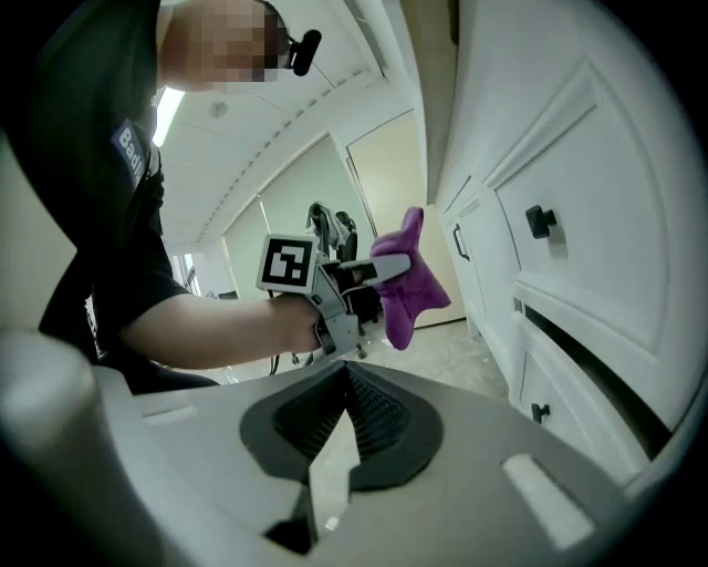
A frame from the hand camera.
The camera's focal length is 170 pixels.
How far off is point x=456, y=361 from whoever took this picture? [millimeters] Around 703 mm
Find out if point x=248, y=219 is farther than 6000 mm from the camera No
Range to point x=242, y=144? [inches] Around 72.9 in
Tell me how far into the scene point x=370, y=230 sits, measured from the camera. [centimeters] Around 213.6 cm
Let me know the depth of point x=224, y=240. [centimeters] Around 344.7 cm
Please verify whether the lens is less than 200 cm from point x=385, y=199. Yes
